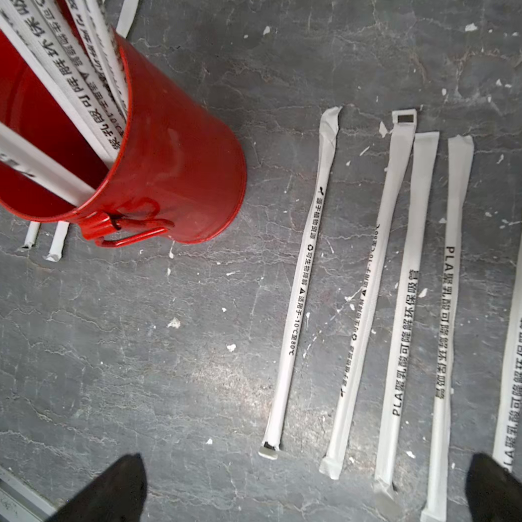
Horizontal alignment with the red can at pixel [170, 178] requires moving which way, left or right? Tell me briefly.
Left, as far as I can tell.
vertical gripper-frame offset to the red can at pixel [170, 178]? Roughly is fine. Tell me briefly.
5 centimeters up relative to the gripper axis.
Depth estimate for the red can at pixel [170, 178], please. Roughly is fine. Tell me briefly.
It's about 17 centimeters away.
